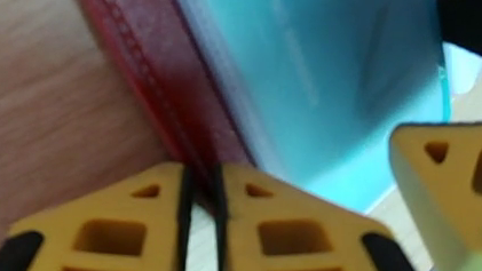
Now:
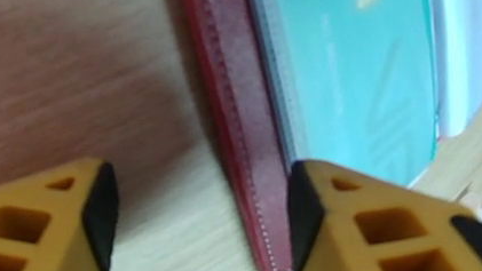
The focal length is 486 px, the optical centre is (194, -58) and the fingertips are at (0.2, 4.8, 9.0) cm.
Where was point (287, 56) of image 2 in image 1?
[228, 55]
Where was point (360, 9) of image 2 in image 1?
out of view
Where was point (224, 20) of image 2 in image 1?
[143, 23]
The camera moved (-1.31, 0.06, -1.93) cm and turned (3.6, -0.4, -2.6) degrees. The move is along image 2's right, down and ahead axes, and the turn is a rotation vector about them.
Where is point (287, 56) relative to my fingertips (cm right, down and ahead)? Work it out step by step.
In image 1: (228, 55)
Lens distortion: small
Corrected for the turn = (228, 55) rotated by (-3.6, 0.4, 2.6) degrees = (226, 89)
Shift in x = 226 − 287 = -61 px
Pixels from centre = 226 − 194 = 32 px
Depth = (focal length × move right − pixels from centre × move ahead) ÷ shift = (486 × (-1.31) − 32 × (-1.93)) ÷ (-61) = (-636.66 − (-61.76)) ÷ (-61) = -574.9 ÷ (-61) = 9.4 cm
Right of the camera = (x − centre x) × depth ÷ focal length = (287 − 194) × 9.4 ÷ 486 = 1.8 cm
Down from the camera = (y − centre y) × depth ÷ focal length = (56 − (-58)) × 9.4 ÷ 486 = 2.2 cm
Offset = (right, down, depth) − fingertips = (1.8, 2.2, 9.4) − (0.2, 4.8, 9.0) = (1.6, -2.6, 0.4) cm
Between the fingers? no
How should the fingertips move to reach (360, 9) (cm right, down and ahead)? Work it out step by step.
In image 1: out of view, so can't triangulate
Depth by eye ≈ 11.2 cm
Right of the camera ≈ 4.0 cm
Down from the camera ≈ 1.6 cm
Offset = (right, down, depth) − fingertips = (4.0, 1.6, 11.2) − (0.2, 4.8, 9.0) = (3.8, -3.2, 2.2) cm
Between the fingers? no
